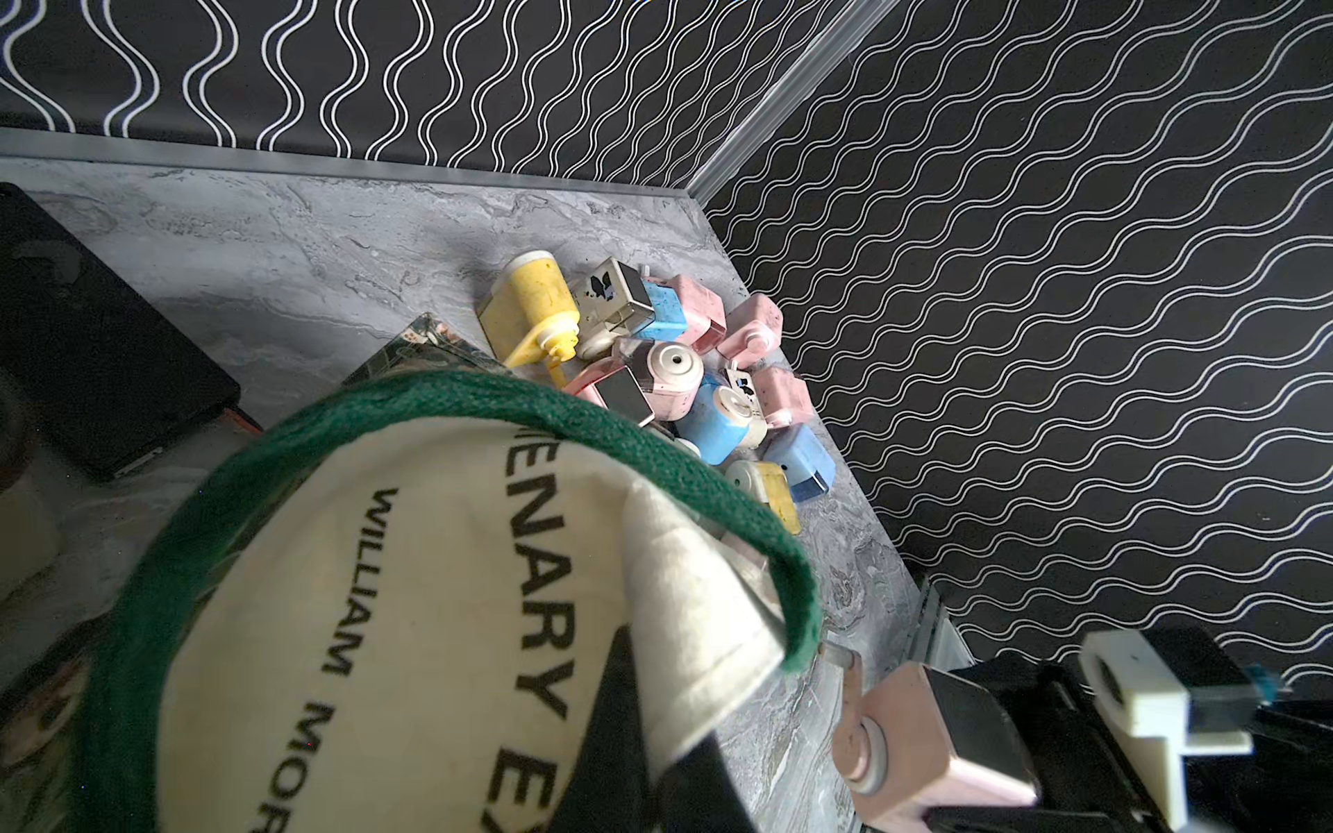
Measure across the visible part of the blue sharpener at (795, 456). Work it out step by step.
True size ≈ 8.9 cm
Edge pixels: (779, 434), (823, 493)
Size in the image = √((823 − 779)² + (493 − 434)²) = 74 px
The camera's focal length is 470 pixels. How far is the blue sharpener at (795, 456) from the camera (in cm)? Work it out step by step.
Depth = focal length × true size / size in the image = 470 × 8.9 / 74 = 56.5 cm
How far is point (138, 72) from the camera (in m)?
0.291
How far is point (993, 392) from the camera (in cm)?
66.4
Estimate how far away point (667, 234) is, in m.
0.709
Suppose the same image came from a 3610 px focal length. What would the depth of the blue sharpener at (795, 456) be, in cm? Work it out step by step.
Depth = focal length × true size / size in the image = 3610 × 8.9 / 74 = 434.2 cm
